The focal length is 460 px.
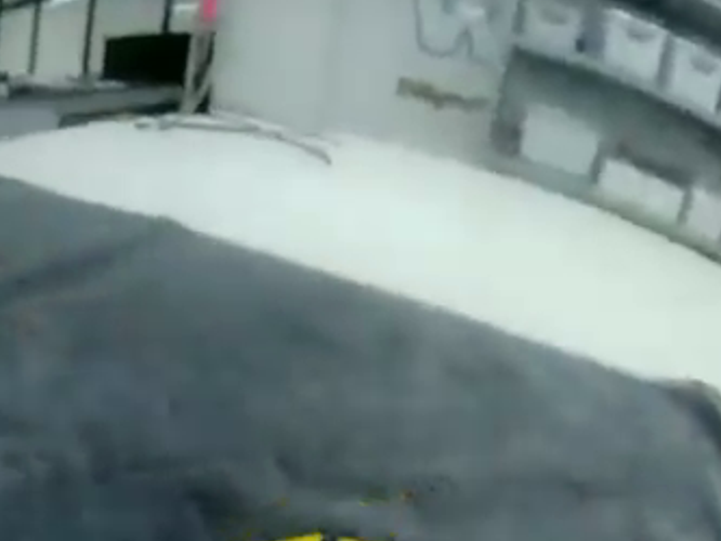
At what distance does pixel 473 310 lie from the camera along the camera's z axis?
0.28 metres

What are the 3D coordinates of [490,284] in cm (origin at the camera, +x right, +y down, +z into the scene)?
(9.6, 0.9, 33.1)

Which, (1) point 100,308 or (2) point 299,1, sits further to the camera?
(2) point 299,1

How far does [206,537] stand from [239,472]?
0.087ft

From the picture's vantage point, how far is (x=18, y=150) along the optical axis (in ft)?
1.82

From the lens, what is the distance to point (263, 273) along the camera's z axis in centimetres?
26.3

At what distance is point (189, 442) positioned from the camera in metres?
0.14

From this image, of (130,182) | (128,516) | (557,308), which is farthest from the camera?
(130,182)

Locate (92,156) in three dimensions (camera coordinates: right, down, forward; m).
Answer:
(-0.351, -0.164, 0.528)

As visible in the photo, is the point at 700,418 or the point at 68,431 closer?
the point at 68,431

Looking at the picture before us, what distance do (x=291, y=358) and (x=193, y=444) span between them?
65mm

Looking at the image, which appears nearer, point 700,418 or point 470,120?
point 700,418

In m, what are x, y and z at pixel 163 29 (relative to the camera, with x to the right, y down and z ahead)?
(-1.606, -2.147, 3.313)

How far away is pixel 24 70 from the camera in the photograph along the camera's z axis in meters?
3.76

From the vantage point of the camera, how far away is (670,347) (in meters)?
0.30

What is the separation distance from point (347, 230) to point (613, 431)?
10.15 inches

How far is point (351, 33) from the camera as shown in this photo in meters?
2.50

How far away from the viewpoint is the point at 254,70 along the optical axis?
253.2 centimetres

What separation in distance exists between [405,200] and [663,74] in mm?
1835

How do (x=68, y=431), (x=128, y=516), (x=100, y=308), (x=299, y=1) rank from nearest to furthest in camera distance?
1. (x=128, y=516)
2. (x=68, y=431)
3. (x=100, y=308)
4. (x=299, y=1)

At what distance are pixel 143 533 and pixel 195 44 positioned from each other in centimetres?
292.1

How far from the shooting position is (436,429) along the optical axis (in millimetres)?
167

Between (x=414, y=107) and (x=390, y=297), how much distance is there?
2.50 meters
